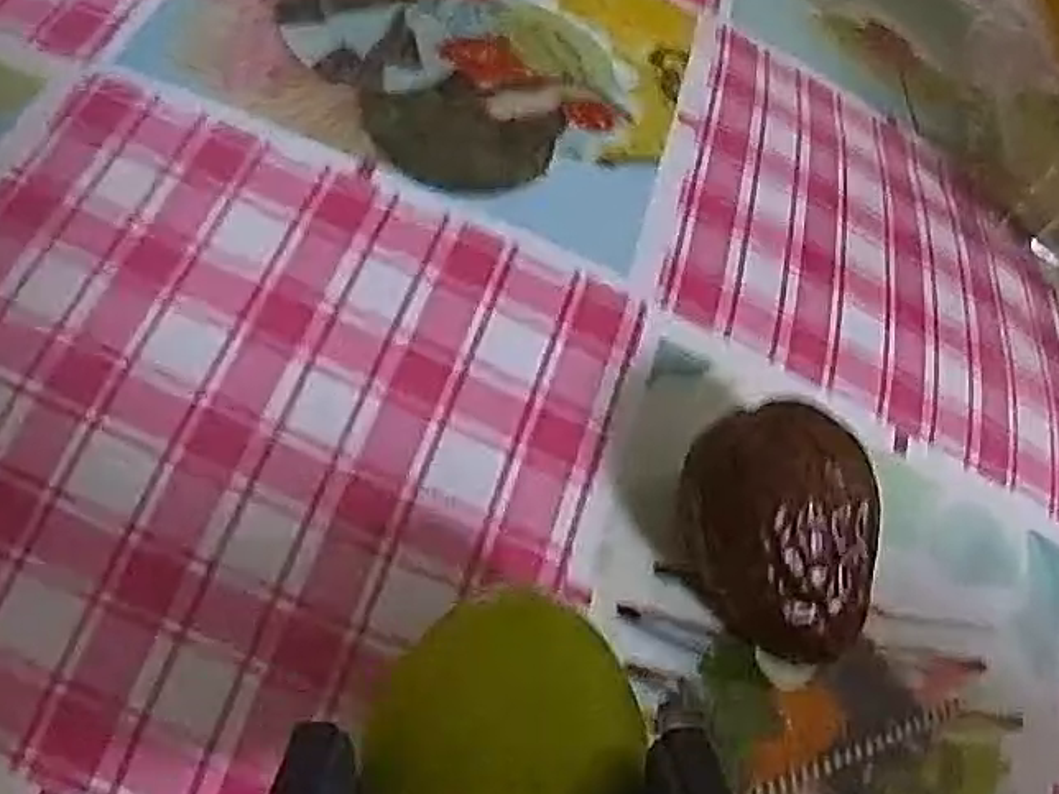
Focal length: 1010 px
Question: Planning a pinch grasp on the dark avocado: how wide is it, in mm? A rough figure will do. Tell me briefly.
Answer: 35 millimeters wide.

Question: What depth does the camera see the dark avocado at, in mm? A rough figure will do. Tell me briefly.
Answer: 155 millimeters.

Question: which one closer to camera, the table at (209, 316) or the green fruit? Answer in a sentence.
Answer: The green fruit is nearer the lens.

